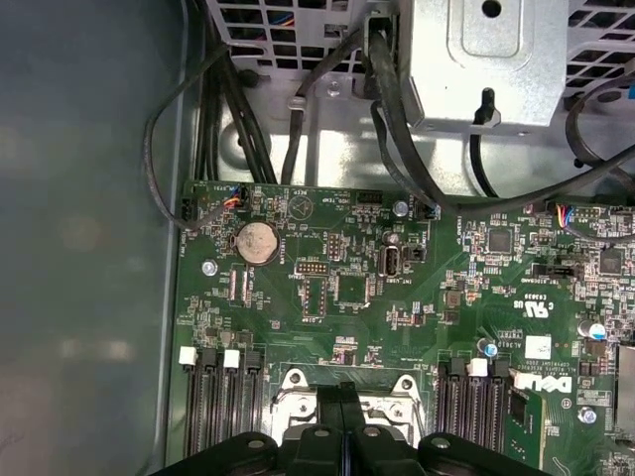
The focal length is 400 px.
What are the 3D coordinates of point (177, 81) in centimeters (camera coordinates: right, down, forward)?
(-6.6, -7.7, 18.8)

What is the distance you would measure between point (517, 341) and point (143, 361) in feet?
0.589

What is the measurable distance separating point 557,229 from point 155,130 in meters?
0.199

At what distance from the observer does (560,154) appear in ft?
0.705

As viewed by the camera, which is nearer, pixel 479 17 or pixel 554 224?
pixel 479 17

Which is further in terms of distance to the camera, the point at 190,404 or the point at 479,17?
the point at 190,404

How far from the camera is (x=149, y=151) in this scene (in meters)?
0.159

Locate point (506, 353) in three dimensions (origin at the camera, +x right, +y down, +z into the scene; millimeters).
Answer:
(97, 56, 198)

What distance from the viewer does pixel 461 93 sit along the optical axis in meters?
0.119

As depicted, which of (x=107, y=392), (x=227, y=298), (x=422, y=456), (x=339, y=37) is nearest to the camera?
(x=422, y=456)

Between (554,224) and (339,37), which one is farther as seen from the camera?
(554,224)

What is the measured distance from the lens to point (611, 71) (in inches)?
7.42

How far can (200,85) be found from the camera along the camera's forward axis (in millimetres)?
212

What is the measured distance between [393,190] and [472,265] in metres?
0.055

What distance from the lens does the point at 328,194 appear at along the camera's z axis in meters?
0.200

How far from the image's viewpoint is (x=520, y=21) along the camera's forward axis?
120mm

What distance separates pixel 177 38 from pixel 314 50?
65mm

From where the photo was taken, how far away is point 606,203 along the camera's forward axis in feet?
0.664

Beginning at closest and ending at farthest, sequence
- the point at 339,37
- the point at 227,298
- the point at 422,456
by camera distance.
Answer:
the point at 422,456, the point at 339,37, the point at 227,298

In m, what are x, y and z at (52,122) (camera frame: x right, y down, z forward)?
(-0.069, -0.031, 0.101)

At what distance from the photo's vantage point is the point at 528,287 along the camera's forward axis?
0.654ft

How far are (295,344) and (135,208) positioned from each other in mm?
98

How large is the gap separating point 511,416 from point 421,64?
16.4cm
